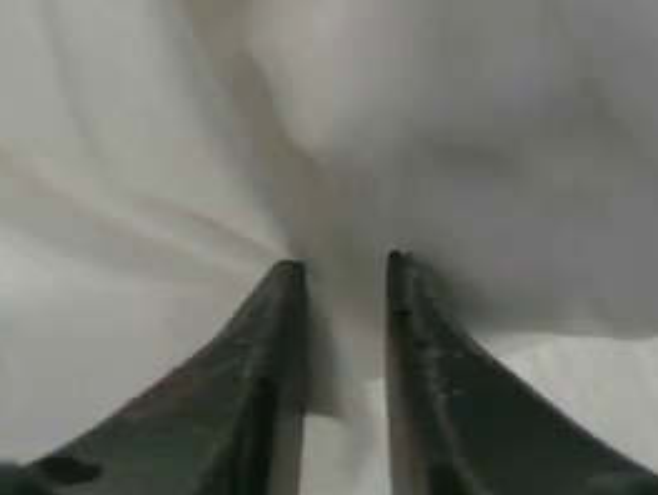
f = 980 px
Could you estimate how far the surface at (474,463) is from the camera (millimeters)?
78mm
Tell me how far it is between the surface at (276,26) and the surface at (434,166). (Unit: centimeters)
3.1cm
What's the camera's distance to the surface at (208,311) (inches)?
7.3in
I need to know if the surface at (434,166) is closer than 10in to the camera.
yes
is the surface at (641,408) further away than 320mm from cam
no
